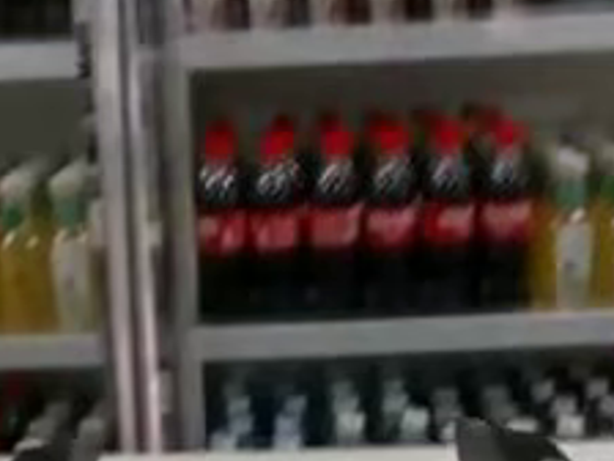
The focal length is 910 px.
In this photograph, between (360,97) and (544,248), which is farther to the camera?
(360,97)

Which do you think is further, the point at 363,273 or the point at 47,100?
the point at 47,100

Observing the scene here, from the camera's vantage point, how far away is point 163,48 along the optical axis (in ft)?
3.629

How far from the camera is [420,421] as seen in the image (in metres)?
1.155

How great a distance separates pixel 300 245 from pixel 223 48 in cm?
26.0

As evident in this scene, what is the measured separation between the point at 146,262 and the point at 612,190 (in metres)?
0.571

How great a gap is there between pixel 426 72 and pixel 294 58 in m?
0.377

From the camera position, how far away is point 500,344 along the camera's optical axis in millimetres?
1131

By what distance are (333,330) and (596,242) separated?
0.344 metres

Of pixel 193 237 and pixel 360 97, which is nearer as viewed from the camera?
pixel 193 237

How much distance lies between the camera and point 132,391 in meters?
1.038

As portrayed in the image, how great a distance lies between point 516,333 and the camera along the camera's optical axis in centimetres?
112.7

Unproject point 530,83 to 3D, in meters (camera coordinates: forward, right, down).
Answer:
(1.437, 0.344, -0.227)

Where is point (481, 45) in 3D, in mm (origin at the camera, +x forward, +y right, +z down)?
(1095, 204, -218)

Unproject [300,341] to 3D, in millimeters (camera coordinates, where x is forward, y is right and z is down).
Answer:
(1124, -10, 138)

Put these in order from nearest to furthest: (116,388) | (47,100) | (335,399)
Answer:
(116,388), (335,399), (47,100)

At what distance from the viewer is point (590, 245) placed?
114.4 centimetres

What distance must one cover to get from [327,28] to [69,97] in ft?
1.651

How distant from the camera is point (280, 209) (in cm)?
113.3

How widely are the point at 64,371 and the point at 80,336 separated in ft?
0.767

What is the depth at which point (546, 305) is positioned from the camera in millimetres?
1153

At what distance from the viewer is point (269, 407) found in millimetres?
1282

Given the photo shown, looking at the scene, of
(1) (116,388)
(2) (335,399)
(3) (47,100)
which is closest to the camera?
(1) (116,388)
